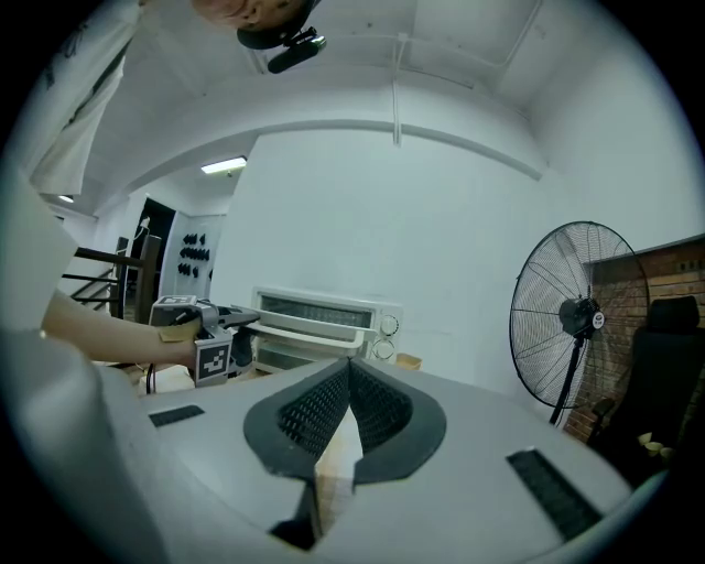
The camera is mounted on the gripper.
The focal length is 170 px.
Which is farther away in this picture, the surface at <229, 193> or the surface at <283, 291>? Answer in a sentence.
Answer:
Between the surface at <229, 193> and the surface at <283, 291>, the one lying at greater depth is the surface at <229, 193>.
Which is farther away in this picture, the surface at <391, 357> or the surface at <229, 156>? Answer in a sentence.
Answer:
Between the surface at <391, 357> and the surface at <229, 156>, the one lying at greater depth is the surface at <229, 156>.
Which is farther away in this picture, the surface at <433, 348> or the surface at <392, 316>? Answer in a sentence.
Answer:
Between the surface at <433, 348> and the surface at <392, 316>, the one lying at greater depth is the surface at <433, 348>.
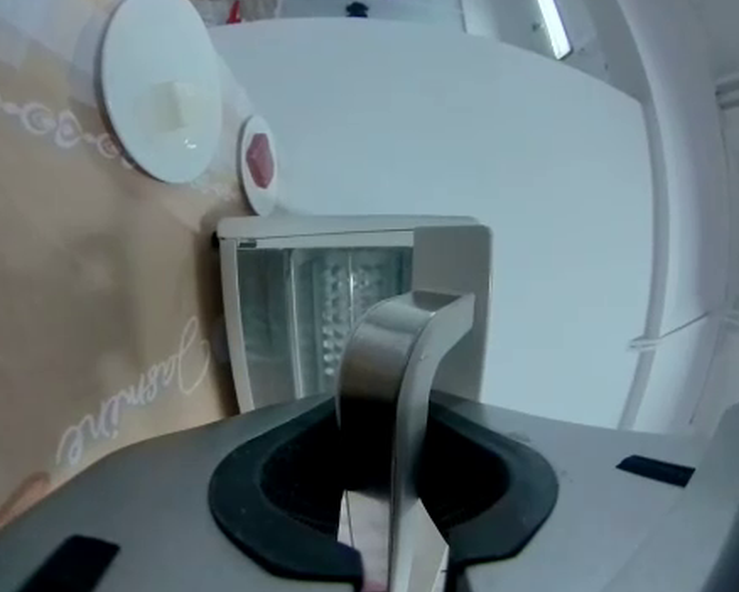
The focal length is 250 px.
Which is farther away in this picture, the surface at <270, 398> or the surface at <189, 177>? Answer in a sentence.
Answer:
Between the surface at <270, 398> and the surface at <189, 177>, the one lying at greater depth is the surface at <270, 398>.
Which is farther away in this picture, the surface at <145, 279> or the surface at <571, 403>? Answer in a sentence.
Answer:
Between the surface at <145, 279> and the surface at <571, 403>, the one lying at greater depth is the surface at <571, 403>.
Which is farther away in this picture, the surface at <164, 260> or the surface at <542, 63>? Answer in a sentence.
Answer:
Between the surface at <164, 260> and the surface at <542, 63>, the one lying at greater depth is the surface at <542, 63>.
